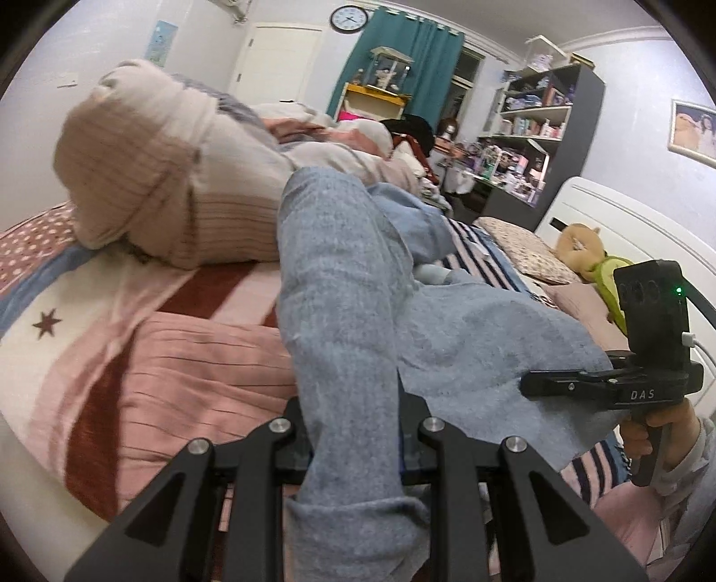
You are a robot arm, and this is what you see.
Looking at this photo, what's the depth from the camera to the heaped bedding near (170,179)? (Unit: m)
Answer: 0.258
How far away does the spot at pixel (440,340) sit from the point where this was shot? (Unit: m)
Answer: 0.173
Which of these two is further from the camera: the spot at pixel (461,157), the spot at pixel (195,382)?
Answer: spot at pixel (461,157)
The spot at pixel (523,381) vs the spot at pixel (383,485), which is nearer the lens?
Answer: spot at pixel (383,485)
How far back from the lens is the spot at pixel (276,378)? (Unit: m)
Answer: 0.198
